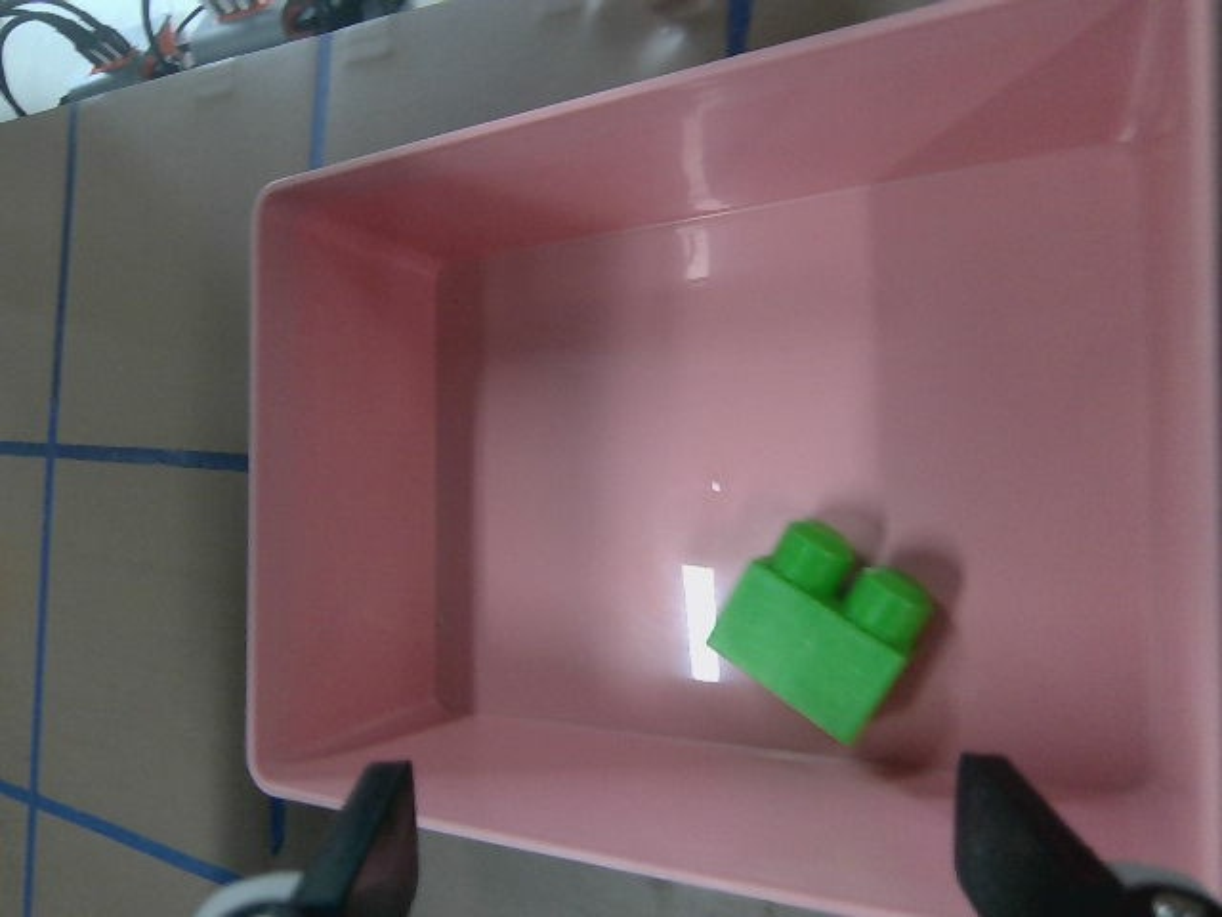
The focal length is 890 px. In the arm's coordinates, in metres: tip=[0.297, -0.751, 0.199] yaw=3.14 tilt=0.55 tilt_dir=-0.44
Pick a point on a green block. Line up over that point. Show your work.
Green block: at (825, 650)
Going straight down, the gripper lands at: (885, 670)
Error right in the picture ≈ -0.020 m
Error up in the picture ≈ 0.006 m
Picture right, in the arm's axes = (cos(yaw), sin(yaw)) = (cos(3.14), sin(3.14)) = (-1.000, 0.002)
Picture up, in the arm's axes = (-sin(yaw), cos(yaw)) = (-0.002, -1.000)
Move = error right × picture right + error up × picture up = -0.020 × (-1.000, 0.002) + 0.006 × (-0.002, -1.000) = (0.020, -0.006) m
Target = tip + move = (0.297, -0.751) + (0.020, -0.006) = (0.317, -0.757) m
Length of the move = √(0.020² + (-0.006)²) = 0.021 m
Lined up to begin with (within 0.02 m)? 0.021 ≥ 0.02, so no
